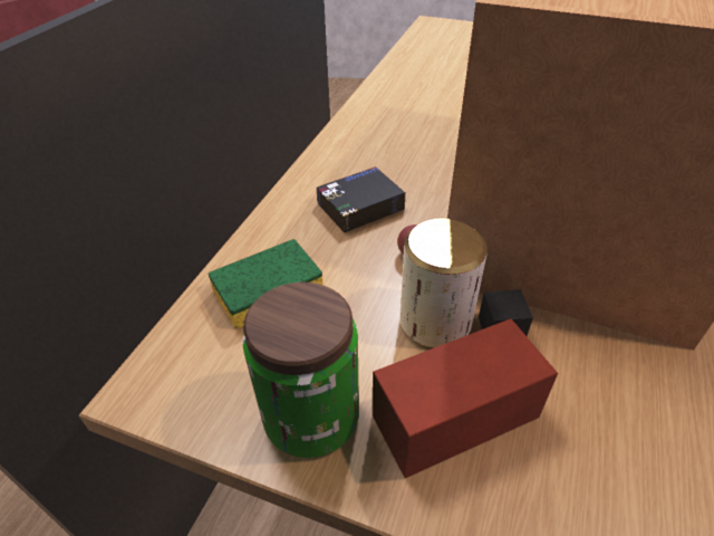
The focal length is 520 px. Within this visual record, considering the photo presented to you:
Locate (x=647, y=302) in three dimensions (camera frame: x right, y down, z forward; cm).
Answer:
(27.7, 3.2, 49.8)

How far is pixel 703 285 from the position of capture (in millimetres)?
464

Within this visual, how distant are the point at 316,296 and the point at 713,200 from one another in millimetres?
322

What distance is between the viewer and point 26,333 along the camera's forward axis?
27.41 inches

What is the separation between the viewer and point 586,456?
1.432 feet

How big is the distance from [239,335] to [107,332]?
0.42 m

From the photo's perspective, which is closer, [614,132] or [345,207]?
[614,132]

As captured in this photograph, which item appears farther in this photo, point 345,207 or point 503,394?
point 345,207

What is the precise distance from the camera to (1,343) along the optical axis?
0.67 m

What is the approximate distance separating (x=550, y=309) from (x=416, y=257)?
18.7 cm

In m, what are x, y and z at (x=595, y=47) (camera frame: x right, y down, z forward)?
(0.171, -0.158, 0.375)

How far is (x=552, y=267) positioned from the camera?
1.688ft

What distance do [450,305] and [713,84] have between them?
254 millimetres

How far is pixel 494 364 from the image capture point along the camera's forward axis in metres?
0.42

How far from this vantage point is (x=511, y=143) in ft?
1.47

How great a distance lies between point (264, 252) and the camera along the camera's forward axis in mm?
584

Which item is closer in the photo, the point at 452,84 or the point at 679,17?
the point at 679,17
